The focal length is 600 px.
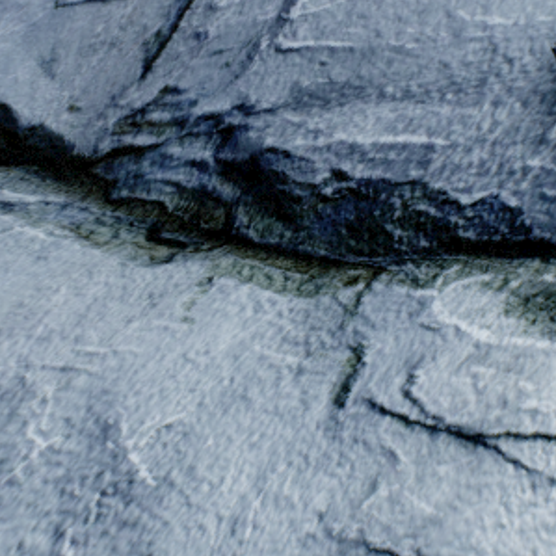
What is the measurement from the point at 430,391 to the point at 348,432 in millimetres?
280

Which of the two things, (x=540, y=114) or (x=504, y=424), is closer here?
(x=504, y=424)

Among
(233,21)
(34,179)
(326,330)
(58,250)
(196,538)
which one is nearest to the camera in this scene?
(196,538)

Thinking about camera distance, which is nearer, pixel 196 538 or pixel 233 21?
pixel 196 538

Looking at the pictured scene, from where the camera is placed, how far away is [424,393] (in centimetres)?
191

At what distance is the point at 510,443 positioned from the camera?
182 cm

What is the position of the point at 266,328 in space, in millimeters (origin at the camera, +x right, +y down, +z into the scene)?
(-41, 149, 2087)

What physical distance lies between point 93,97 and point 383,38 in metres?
1.34

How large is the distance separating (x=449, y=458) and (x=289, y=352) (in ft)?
1.82

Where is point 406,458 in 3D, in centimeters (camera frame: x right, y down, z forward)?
(35, 48, 180)

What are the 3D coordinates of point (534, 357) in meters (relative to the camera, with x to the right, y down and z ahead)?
(0.79, 0.22, 1.95)

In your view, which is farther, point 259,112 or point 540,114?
point 259,112

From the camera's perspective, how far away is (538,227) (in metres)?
2.16

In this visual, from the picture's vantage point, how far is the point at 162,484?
1749 mm

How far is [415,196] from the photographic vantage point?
2.20m

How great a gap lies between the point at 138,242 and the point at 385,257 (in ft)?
3.14

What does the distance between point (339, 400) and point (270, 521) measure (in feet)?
1.26

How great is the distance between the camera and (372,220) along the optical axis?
2.26 metres

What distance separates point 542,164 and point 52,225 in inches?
73.7

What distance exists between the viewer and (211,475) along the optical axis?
5.81ft

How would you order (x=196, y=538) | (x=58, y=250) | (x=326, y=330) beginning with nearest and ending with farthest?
(x=196, y=538) < (x=326, y=330) < (x=58, y=250)

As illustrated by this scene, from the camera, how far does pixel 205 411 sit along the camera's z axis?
1878mm

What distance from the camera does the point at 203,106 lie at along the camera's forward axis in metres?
2.43
